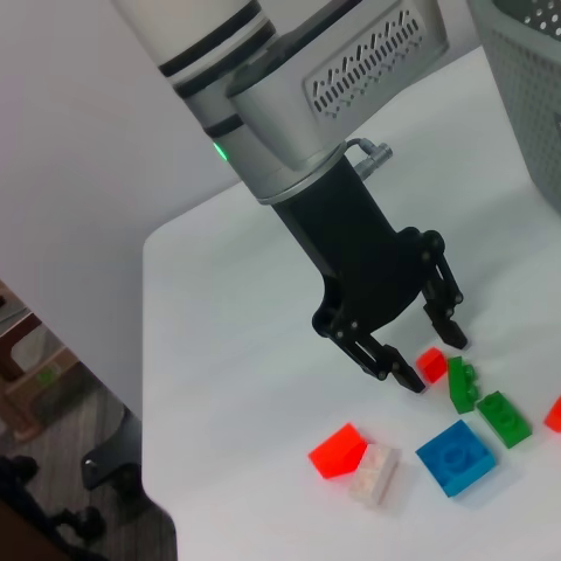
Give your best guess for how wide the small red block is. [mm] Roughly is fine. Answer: 19
